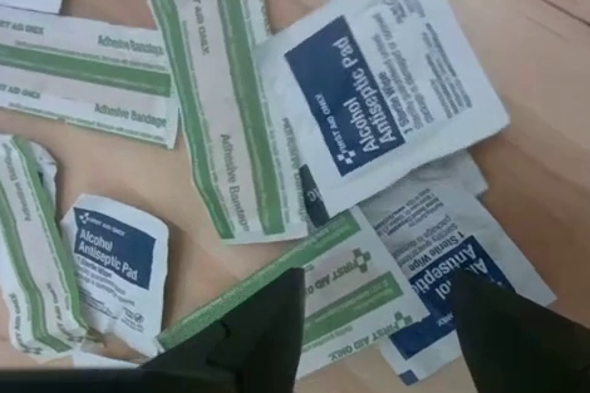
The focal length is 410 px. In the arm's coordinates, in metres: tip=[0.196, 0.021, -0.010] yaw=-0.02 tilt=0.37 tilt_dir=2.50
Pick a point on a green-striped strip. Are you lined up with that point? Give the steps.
Green-striped strip: at (338, 285)
Where the gripper would land: (385, 283)
Error right in the picture ~ -0.013 m
Error up in the picture ~ -0.002 m
Picture right, in the arm's axes = (cos(yaw), sin(yaw)) = (cos(-0.02), sin(-0.02)) = (1.000, -0.020)
Picture up, in the arm's axes = (-sin(yaw), cos(yaw)) = (0.020, 1.000)
Move = error right * picture right + error up * picture up = -0.013 * (1.000, -0.020) + (-0.002) * (0.020, 1.000) = (-0.013, -0.002) m
New position = tip + move = (0.196, 0.021) + (-0.013, -0.002) = (0.183, 0.019) m
Distance to move = sqrt((-0.013)**2 + (-0.002)**2) = 0.013 m
Lined up (within 0.02 m)? 0.013 < 0.02, so yes
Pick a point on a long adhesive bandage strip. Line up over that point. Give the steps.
Long adhesive bandage strip: at (221, 127)
Where the gripper would land: (385, 283)
Error right in the picture ~ -0.050 m
Error up in the picture ~ 0.042 m
Picture right, in the arm's axes = (cos(yaw), sin(yaw)) = (cos(-0.02), sin(-0.02)) = (1.000, -0.020)
Picture up, in the arm's axes = (-sin(yaw), cos(yaw)) = (0.020, 1.000)
Move = error right * picture right + error up * picture up = -0.050 * (1.000, -0.020) + 0.042 * (0.020, 1.000) = (-0.049, 0.043) m
New position = tip + move = (0.196, 0.021) + (-0.049, 0.043) = (0.147, 0.064) m
Distance to move = sqrt((-0.049)**2 + 0.043**2) = 0.065 m
Already lined up (within 0.02 m)? 0.065 >= 0.02, so no
